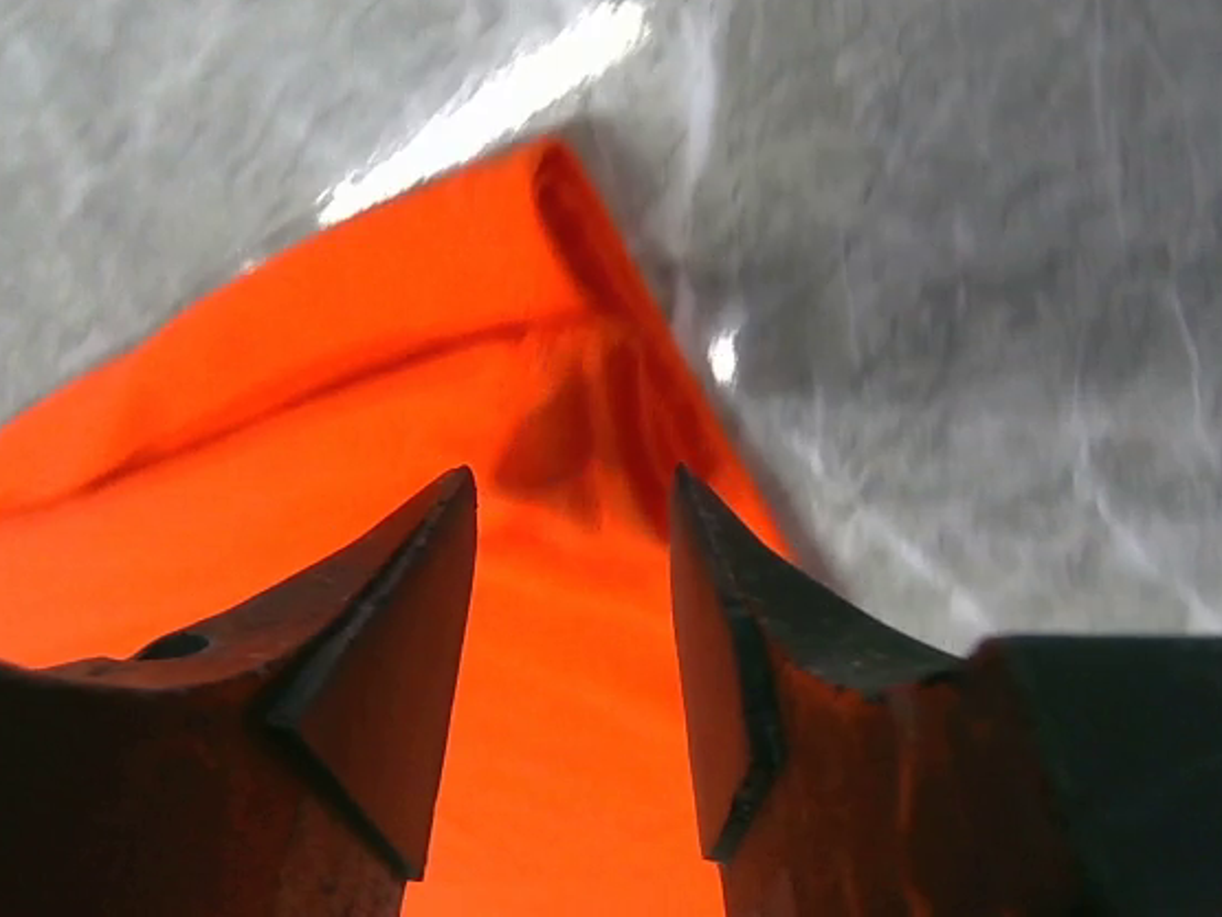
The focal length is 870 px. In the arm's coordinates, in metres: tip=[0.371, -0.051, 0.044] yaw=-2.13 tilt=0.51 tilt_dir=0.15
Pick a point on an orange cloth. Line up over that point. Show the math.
Orange cloth: at (478, 324)
Going straight down, the gripper lands at: (623, 416)
Gap right in the image ≈ -0.031 m
Gap up in the image ≈ 0.015 m
Image right, in the arm's axes = (cos(yaw), sin(yaw)) = (cos(-2.13), sin(-2.13)) = (-0.531, -0.848)
Image up, in the arm's axes = (-sin(yaw), cos(yaw)) = (0.848, -0.531)
Move = gap right × image right + gap up × image up = -0.031 × (-0.531, -0.848) + 0.015 × (0.848, -0.531) = (0.029, 0.018) m
Target = tip + move = (0.371, -0.051) + (0.029, 0.018) = (0.400, -0.033) m
Distance to move = √(0.029² + 0.018²) = 0.034 m
Lined up to begin with (within 0.02 m)? 0.034 ≥ 0.02, so no
